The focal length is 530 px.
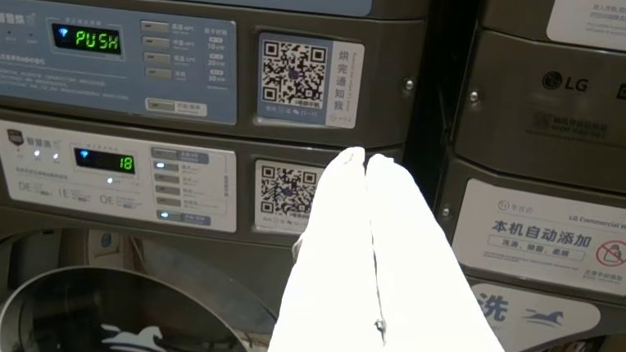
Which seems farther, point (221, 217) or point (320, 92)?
point (221, 217)

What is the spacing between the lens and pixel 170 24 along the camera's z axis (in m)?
0.513

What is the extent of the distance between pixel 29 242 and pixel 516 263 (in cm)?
58.8

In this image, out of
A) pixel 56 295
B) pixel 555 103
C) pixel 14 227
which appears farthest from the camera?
pixel 56 295

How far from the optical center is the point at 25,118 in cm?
58.5

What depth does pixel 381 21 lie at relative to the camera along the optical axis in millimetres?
497

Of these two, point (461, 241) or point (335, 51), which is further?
point (461, 241)

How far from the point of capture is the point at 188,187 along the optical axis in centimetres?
60.1

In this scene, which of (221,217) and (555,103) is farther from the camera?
(221,217)

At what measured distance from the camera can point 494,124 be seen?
0.520 meters

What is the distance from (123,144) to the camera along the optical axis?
582mm

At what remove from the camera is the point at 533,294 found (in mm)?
594

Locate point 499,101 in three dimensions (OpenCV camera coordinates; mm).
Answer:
(173, -70, 509)

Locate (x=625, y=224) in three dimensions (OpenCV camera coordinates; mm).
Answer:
(310, 48, 533)

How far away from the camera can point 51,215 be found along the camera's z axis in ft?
2.121

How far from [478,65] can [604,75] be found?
0.107 m

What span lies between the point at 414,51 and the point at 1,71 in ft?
1.370

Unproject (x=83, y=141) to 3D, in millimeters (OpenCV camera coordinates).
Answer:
(-247, -37, 587)

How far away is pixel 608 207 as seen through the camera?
528 mm

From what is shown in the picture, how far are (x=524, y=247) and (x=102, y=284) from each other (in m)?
0.532

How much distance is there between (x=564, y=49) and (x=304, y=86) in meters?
0.234

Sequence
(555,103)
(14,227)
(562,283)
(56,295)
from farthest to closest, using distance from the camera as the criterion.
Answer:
(56,295) > (14,227) > (562,283) > (555,103)

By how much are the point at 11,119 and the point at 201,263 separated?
263 mm
